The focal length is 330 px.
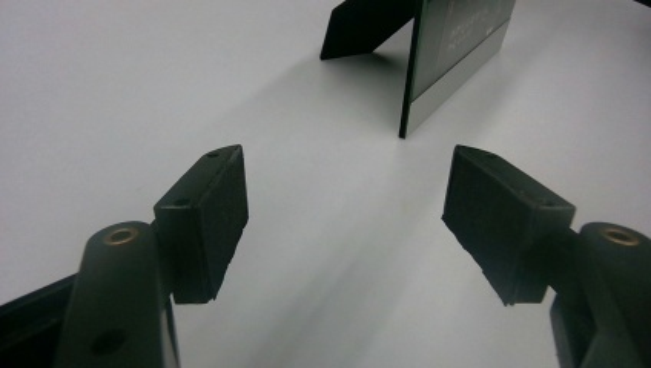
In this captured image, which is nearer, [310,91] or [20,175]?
[20,175]

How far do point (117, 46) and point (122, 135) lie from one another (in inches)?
3.55

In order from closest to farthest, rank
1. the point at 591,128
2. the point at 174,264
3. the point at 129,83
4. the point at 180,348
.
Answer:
the point at 174,264 < the point at 180,348 < the point at 129,83 < the point at 591,128

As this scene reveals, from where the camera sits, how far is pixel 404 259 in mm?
178

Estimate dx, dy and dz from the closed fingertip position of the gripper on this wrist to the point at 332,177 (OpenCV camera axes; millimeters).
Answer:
(-1, 0, 94)

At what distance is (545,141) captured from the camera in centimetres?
24.3

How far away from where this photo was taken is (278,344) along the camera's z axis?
147 mm

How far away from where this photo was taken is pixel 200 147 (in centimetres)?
20.2

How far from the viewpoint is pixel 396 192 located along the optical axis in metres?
0.202

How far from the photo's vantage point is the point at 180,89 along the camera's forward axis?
0.227 m

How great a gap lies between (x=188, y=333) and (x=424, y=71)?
189mm

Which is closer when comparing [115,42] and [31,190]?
[31,190]

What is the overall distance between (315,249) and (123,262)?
0.382 feet

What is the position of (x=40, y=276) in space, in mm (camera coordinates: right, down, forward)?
(-129, 42, 150)

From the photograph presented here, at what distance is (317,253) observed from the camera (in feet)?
0.569

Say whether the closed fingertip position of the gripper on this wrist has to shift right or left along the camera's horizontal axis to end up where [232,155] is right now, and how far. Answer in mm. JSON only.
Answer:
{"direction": "left", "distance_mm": 32}

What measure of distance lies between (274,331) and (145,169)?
0.380 ft

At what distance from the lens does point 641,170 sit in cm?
23.8

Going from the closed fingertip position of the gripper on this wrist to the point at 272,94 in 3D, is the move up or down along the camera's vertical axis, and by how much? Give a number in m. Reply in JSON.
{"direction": "up", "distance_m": 0.059}

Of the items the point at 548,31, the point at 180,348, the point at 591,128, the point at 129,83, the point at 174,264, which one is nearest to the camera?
the point at 174,264

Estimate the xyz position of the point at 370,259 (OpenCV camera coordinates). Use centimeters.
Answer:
(2.4, 4.0, 17.5)

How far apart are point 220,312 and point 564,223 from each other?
0.449 ft

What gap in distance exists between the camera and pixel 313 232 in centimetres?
18.0

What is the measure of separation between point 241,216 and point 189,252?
2.9 cm

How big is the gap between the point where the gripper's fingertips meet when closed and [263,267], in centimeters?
8.2

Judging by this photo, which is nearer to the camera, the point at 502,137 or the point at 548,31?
the point at 502,137

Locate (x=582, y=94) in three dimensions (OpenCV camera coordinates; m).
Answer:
(0.220, -0.077, 0.283)
